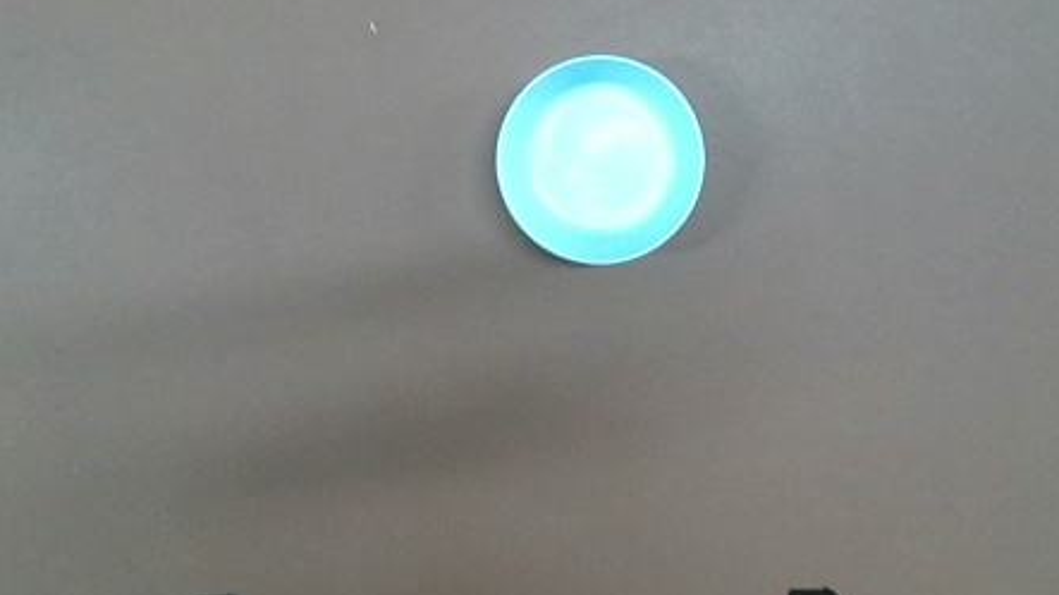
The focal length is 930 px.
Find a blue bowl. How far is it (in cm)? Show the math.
Location: (601, 142)
Opposite edges: (601, 56), (601, 264)
Size in the image = 264 - 56 = 208 px
Actual size ≈ 12.5 cm
Depth = focal length × actual size / size in the image = 930 × 12.5 / 208 = 55.9 cm
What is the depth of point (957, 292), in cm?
57.9
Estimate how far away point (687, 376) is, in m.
0.593
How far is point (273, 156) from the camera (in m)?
0.583
